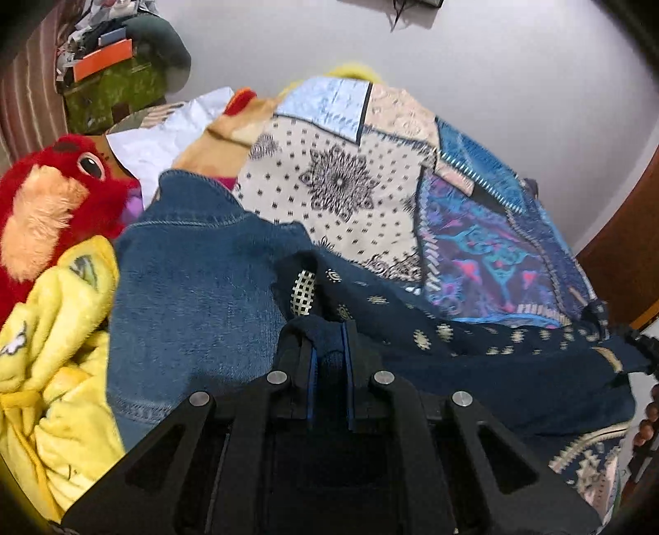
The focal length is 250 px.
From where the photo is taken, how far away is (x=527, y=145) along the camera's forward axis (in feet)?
3.195

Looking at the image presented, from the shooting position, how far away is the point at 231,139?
11.11 inches

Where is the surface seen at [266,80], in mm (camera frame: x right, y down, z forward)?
(-306, -892, 961)

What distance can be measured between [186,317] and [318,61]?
3.958 feet

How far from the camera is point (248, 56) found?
85.2 centimetres

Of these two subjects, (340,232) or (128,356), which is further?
(340,232)

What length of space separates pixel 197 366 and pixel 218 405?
0.089 meters

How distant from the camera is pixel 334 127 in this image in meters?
0.326

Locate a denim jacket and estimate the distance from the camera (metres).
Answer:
(185, 288), 0.155 metres

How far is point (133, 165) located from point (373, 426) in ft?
1.612

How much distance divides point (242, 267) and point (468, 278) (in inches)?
8.80

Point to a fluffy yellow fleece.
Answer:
(61, 329)

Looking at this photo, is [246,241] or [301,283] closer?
[301,283]

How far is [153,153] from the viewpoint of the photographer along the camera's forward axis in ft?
1.157

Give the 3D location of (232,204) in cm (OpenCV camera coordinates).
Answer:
(-8.6, -5.3, 20.9)

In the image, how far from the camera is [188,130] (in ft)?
1.437

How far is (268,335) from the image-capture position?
169mm

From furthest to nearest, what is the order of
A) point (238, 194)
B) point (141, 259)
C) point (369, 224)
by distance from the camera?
point (369, 224) > point (238, 194) > point (141, 259)

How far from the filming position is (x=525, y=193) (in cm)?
43.5

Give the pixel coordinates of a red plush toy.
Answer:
(49, 198)
